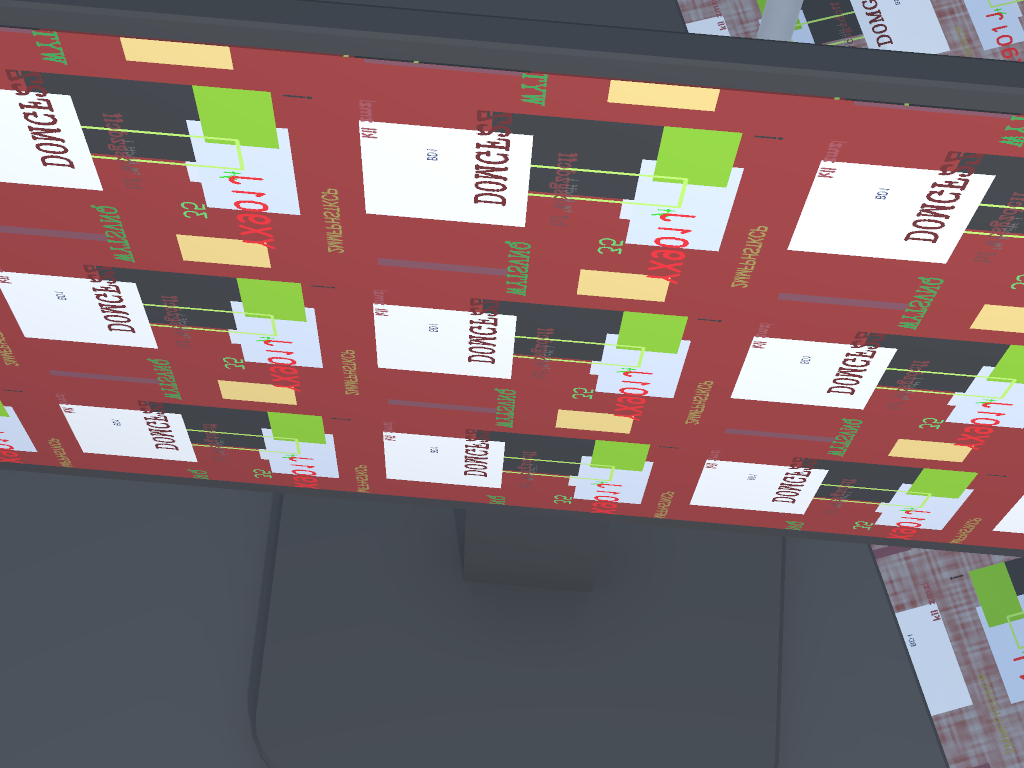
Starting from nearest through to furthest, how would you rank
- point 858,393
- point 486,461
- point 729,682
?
point 858,393 → point 486,461 → point 729,682

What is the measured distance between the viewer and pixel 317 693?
0.84 metres

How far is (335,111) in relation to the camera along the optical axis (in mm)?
459

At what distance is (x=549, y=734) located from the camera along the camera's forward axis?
83.9 cm

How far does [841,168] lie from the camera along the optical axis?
465 mm

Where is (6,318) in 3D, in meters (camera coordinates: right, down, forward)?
(-0.148, -0.019, 0.594)

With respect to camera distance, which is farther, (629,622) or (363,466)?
(629,622)

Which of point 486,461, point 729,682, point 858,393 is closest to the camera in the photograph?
point 858,393

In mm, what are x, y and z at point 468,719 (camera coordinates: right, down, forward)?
(-18, 139, 840)

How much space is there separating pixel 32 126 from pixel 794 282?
19.6cm

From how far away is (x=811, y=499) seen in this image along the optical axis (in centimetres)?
69.1

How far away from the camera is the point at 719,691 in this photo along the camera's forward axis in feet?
2.78

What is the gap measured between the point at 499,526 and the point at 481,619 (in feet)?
0.28

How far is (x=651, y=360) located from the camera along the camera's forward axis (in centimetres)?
58.4

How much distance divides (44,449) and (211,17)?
0.31m

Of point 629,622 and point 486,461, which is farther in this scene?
point 629,622

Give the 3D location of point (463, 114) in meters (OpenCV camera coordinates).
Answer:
(-0.011, -0.061, 0.456)

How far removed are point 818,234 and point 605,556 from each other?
387mm

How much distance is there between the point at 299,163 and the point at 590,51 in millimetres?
90

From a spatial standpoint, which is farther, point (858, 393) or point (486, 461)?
point (486, 461)

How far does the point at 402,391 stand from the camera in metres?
0.62

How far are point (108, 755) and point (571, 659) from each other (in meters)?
0.20

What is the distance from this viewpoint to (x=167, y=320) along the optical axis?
585 mm
